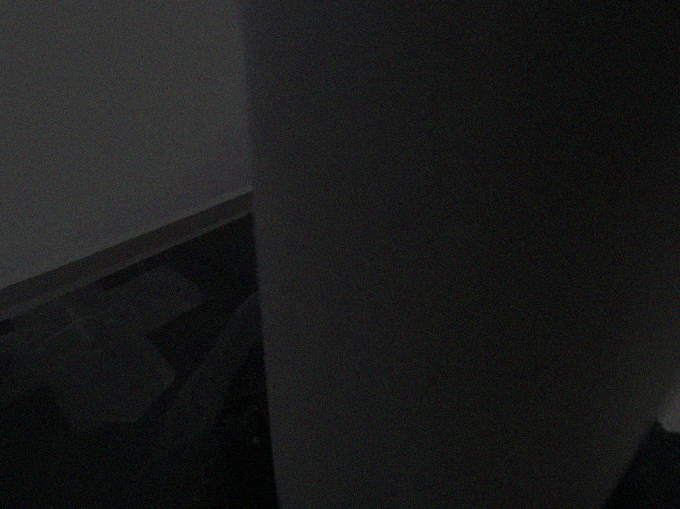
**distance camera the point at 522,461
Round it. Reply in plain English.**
2 inches, roughly.

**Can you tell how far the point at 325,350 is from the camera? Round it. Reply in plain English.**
The depth is 2 inches.

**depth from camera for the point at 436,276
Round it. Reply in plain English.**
The camera is 2 inches from the point at 436,276.

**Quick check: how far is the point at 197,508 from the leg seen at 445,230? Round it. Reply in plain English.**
About 2 inches, straight-line.

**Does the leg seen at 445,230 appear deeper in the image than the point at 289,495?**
No

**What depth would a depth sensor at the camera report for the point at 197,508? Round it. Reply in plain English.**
It's roughly 2 inches from the lens.

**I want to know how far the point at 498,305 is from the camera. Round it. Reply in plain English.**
That's 2 inches.

